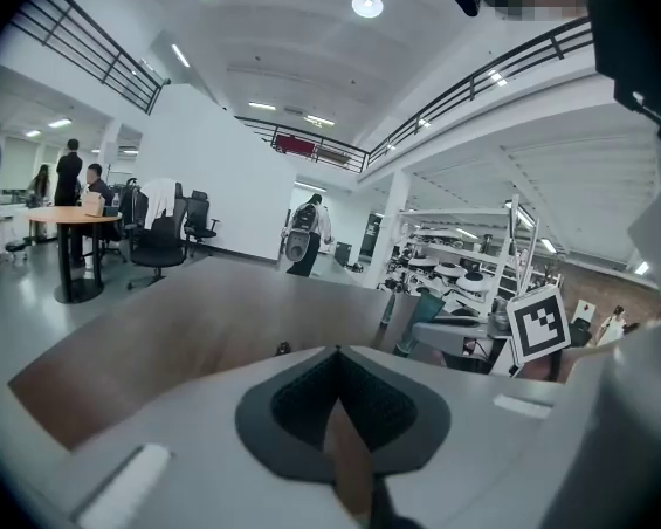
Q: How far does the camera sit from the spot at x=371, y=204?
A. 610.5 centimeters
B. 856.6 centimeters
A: A. 610.5 centimeters
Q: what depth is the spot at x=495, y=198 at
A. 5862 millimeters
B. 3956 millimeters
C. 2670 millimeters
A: C. 2670 millimeters
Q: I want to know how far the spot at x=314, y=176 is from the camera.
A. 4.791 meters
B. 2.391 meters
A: A. 4.791 meters
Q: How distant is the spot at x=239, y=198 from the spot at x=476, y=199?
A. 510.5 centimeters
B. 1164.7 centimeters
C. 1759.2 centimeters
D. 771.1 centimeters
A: A. 510.5 centimeters
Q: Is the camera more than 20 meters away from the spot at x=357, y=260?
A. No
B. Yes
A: A. No
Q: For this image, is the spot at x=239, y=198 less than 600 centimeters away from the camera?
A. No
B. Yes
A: B. Yes
